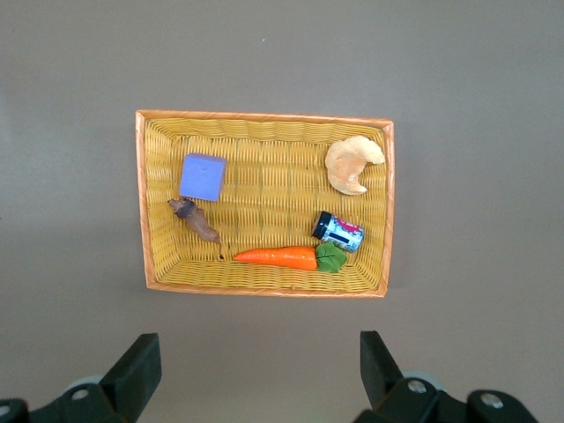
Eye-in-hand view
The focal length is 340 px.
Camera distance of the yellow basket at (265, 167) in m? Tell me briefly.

0.58m or so.

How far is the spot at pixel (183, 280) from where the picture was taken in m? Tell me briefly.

0.56m.

